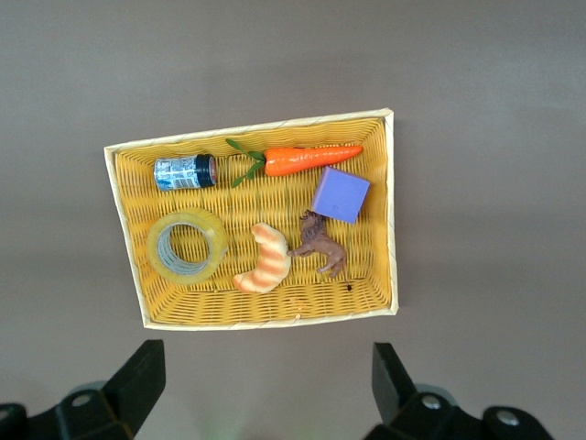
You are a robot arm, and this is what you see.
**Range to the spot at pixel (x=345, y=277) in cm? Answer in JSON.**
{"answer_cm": 56.9}

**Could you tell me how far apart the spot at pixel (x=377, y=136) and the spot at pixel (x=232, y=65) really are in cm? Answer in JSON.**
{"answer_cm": 23.2}

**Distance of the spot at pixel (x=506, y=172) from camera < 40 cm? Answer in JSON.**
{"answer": false}

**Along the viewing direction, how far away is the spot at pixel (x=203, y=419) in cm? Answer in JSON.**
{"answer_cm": 63.5}

